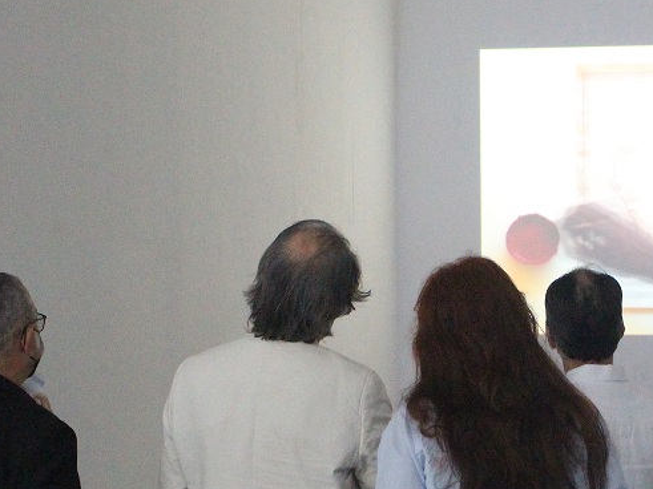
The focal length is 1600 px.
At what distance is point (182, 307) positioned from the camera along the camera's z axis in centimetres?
744

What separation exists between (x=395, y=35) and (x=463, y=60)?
479 mm

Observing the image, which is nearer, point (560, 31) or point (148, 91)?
point (148, 91)

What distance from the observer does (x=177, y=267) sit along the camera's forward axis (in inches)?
291

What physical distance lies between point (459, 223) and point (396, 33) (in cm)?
131

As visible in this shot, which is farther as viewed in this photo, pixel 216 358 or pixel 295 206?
pixel 295 206

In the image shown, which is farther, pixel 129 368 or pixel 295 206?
pixel 295 206

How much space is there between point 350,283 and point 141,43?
15.2ft

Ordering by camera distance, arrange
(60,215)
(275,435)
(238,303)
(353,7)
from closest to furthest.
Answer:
(275,435) < (60,215) < (238,303) < (353,7)

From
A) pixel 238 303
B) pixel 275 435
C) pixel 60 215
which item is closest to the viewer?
pixel 275 435

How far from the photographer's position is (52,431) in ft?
8.20

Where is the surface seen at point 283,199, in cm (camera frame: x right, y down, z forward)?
(-23, -24, 870)

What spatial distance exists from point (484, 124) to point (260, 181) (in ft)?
8.17

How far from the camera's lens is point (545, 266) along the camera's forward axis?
10171 mm

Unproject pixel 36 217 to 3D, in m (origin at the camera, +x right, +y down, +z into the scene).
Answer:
(-1.10, -0.10, 6.21)

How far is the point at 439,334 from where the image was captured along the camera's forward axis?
2.19 meters

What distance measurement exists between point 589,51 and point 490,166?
0.97 m

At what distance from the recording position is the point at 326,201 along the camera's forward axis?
9.38m

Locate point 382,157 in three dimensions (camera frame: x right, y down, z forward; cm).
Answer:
(36, -56, 1036)

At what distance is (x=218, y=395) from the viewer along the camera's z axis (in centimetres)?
265

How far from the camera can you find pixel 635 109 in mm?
10090

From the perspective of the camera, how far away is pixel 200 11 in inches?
304

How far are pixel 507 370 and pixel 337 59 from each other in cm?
752
